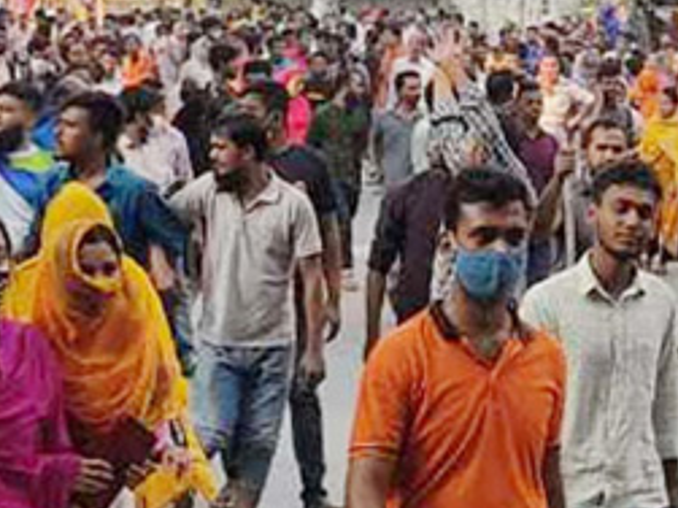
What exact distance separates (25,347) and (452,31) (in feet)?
58.2

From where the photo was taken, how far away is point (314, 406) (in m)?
8.96

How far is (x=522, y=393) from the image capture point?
4718 millimetres

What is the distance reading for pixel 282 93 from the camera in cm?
1110

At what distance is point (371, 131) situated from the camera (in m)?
18.4

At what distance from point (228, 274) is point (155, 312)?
93.0 inches

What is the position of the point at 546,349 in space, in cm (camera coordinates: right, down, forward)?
(44, 20, 482)

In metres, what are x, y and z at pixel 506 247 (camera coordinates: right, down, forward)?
(0.35, -0.01, 4.82)

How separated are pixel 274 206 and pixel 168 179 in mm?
3092

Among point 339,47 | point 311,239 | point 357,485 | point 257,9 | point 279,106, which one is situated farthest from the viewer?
point 257,9

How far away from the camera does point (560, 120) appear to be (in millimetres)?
17087

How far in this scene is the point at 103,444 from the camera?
5797 mm

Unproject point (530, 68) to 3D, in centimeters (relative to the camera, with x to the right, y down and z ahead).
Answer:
(199, -192, 2395)

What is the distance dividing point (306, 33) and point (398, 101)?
12.0 metres

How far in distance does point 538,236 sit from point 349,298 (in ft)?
14.9

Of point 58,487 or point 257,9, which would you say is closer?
point 58,487

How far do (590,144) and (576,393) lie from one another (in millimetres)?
4325

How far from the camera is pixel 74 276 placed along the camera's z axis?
6.12 m

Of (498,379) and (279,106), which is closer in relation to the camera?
(498,379)

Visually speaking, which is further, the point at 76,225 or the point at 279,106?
the point at 279,106

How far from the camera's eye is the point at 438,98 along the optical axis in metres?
11.9

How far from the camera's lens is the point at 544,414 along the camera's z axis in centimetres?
475

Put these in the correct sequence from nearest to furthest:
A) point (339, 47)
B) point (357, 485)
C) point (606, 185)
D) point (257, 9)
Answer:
1. point (357, 485)
2. point (606, 185)
3. point (339, 47)
4. point (257, 9)
